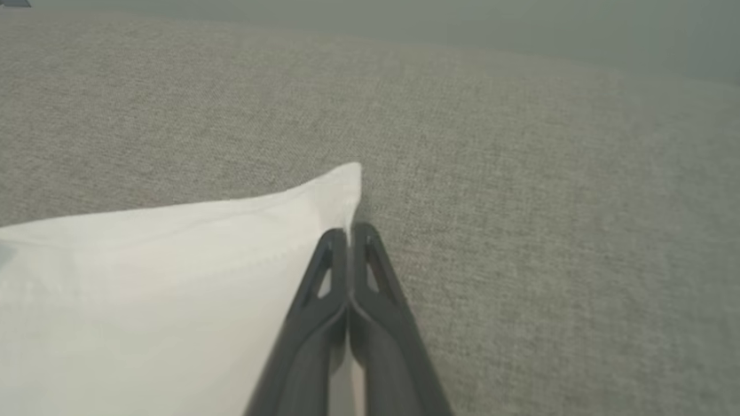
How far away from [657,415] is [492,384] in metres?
0.032

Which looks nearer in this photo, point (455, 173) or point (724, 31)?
point (455, 173)

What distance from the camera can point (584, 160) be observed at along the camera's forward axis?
0.132 m

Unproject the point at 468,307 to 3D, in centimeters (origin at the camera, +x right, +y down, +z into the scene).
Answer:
(2.3, 2.4, 10.7)

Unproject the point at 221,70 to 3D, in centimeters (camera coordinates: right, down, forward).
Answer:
(-6.3, -5.8, 17.9)

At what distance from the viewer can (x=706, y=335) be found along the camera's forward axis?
100 mm

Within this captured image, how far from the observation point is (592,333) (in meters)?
0.101

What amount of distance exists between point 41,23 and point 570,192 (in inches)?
10.71

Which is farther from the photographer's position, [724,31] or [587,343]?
[724,31]

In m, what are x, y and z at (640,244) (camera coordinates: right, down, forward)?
(0.068, 0.009, 0.114)

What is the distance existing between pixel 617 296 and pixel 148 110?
169mm

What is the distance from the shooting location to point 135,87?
0.177m

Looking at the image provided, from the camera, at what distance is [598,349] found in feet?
0.326

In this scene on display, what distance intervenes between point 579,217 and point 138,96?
168 millimetres

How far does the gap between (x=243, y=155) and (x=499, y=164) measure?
0.272ft

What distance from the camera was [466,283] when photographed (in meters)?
0.110

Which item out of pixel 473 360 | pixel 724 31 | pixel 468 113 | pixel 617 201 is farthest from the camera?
pixel 724 31

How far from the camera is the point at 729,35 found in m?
0.390

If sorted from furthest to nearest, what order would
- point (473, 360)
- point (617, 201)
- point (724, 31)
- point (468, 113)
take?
point (724, 31)
point (468, 113)
point (617, 201)
point (473, 360)

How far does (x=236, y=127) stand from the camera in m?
0.156

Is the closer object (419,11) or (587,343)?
(587,343)

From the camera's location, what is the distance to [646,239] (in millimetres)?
115
